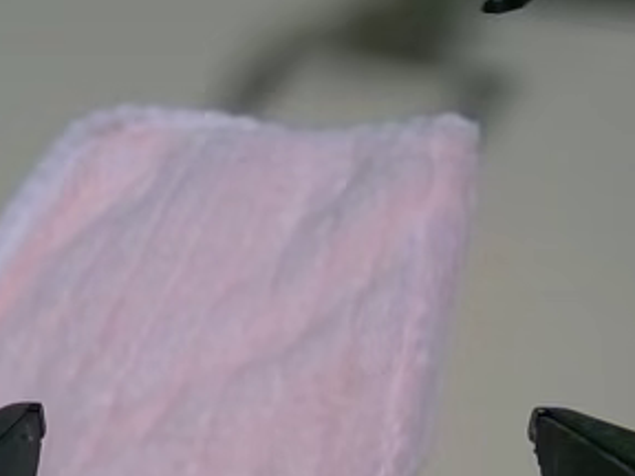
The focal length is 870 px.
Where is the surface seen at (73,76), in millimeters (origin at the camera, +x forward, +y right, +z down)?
(396, -111, -73)

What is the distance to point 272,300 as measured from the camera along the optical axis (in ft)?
0.806

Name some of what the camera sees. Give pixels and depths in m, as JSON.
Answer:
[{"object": "towel", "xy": [206, 384], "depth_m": 0.226}]

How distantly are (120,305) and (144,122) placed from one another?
89 millimetres

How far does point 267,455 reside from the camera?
0.683 feet

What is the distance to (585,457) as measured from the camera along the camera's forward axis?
108 millimetres

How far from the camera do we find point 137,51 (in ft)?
1.363

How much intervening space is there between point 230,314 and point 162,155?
0.083 metres

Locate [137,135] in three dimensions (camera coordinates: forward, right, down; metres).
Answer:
(0.313, -0.064, -0.036)

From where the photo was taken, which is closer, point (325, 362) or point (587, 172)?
point (325, 362)

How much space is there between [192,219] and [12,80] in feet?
0.549

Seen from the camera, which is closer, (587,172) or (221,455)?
(221,455)

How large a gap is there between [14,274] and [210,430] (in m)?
0.095

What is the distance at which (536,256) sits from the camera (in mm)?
295

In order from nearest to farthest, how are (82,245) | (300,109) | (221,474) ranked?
1. (221,474)
2. (82,245)
3. (300,109)

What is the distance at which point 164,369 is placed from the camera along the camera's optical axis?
23.2cm

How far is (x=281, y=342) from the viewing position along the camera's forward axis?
234 mm

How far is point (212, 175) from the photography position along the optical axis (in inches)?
11.58
